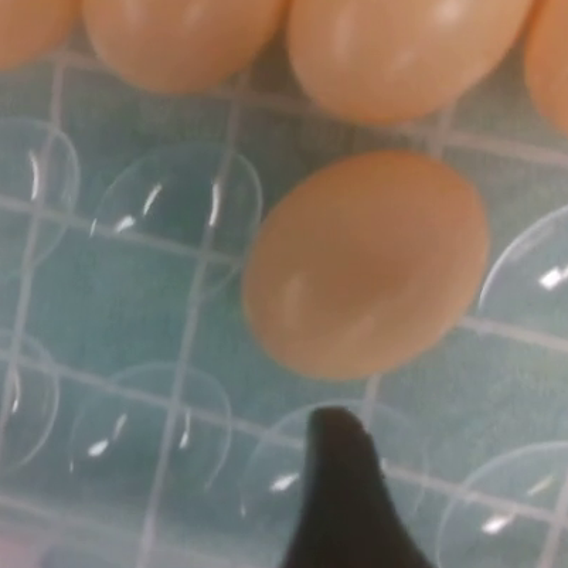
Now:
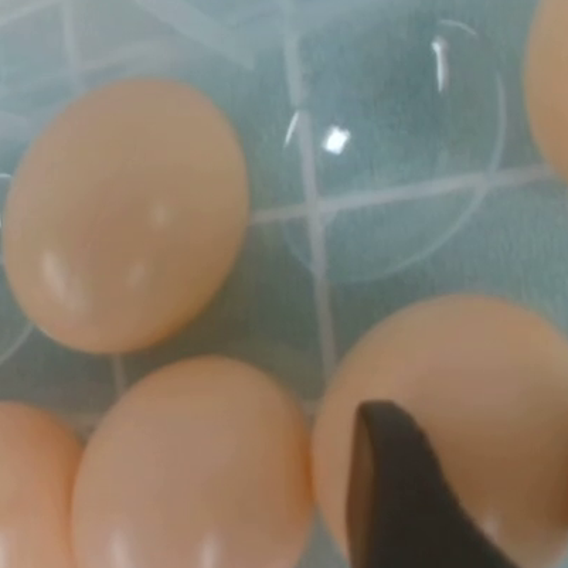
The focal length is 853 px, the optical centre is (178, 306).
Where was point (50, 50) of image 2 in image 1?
out of view
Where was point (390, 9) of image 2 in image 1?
out of view
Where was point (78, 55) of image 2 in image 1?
out of view
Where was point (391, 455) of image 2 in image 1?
on the gripper
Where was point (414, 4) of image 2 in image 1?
out of view
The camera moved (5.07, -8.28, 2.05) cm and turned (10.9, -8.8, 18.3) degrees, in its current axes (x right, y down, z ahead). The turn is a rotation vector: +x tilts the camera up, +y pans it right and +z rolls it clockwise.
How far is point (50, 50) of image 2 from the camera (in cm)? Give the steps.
Match in image 1: out of view, so can't triangulate
Depth ≈ 19.5 cm
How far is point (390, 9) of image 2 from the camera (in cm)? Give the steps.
Match in image 1: out of view, so can't triangulate
Depth ≈ 16.1 cm
